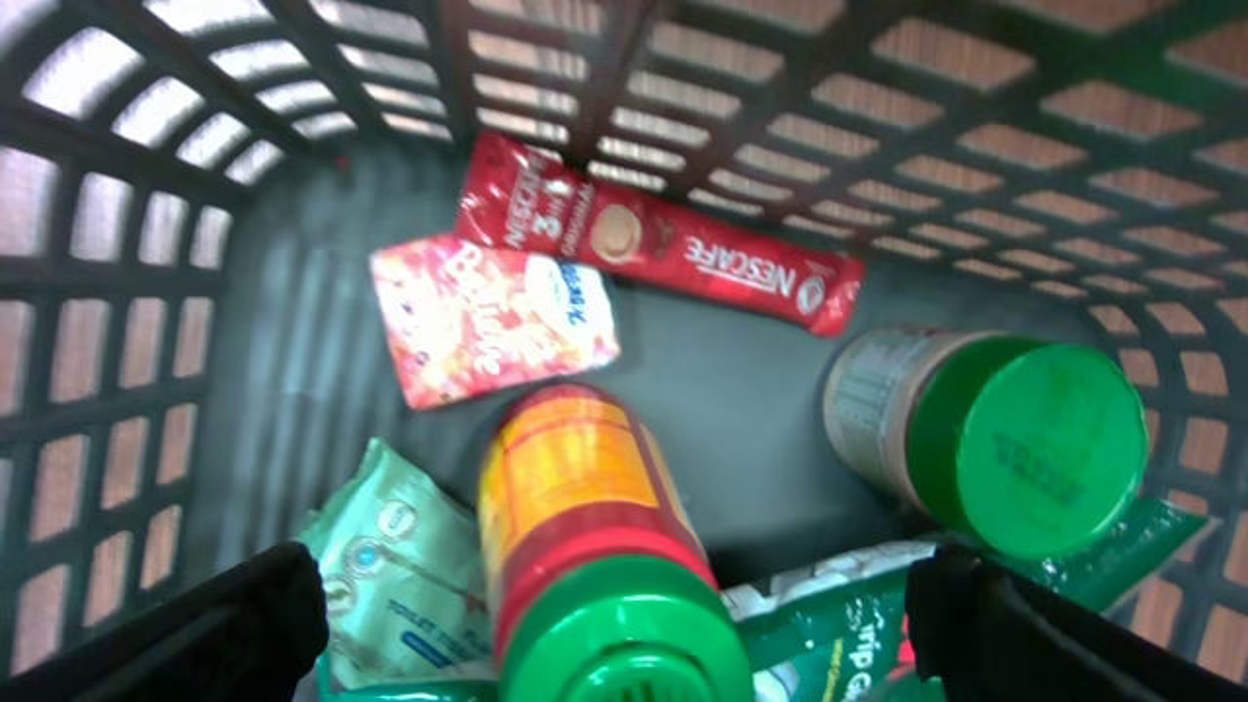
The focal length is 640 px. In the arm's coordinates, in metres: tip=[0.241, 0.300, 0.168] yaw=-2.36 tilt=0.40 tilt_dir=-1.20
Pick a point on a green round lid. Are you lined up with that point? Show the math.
Green round lid: at (626, 636)
Spot straight below the gripper: (613, 559)
Error right in the image ≈ 0.001 m
Error up in the image ≈ -0.008 m
Image right, in the arm's axes = (cos(yaw), sin(yaw)) = (cos(-2.36), sin(-2.36)) = (-0.710, -0.704)
Image up, in the arm's axes = (-sin(yaw), cos(yaw)) = (0.704, -0.710)
Move = error right × image right + error up × image up = 0.001 × (-0.710, -0.704) + (-0.008) × (0.704, -0.710) = (-0.006, 0.005) m
Target = tip + move = (0.241, 0.300) + (-0.006, 0.005) = (0.235, 0.305) m
Length of the move = √((-0.006)² + 0.005²) = 0.008 m
Lined up (within 0.02 m)? 0.008 < 0.02, so yes
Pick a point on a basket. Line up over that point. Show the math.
Basket: at (977, 139)
Spot straight below the gripper: (613, 559)
Error right in the image ≈ 0.085 m
Error up in the image ≈ 0.078 m
Image right, in the arm's axes = (cos(yaw), sin(yaw)) = (cos(-2.36), sin(-2.36)) = (-0.710, -0.704)
Image up, in the arm's axes = (-sin(yaw), cos(yaw)) = (0.704, -0.710)
Move = error right × image right + error up × image up = 0.085 × (-0.710, -0.704) + 0.078 × (0.704, -0.710) = (-0.005, -0.115) m
Target = tip + move = (0.241, 0.300) + (-0.005, -0.115) = (0.236, 0.185) m
Length of the move = √((-0.005)² + (-0.115)²) = 0.115 m
Lined up before moving (within 0.02 m)? 0.115 ≥ 0.02, so no
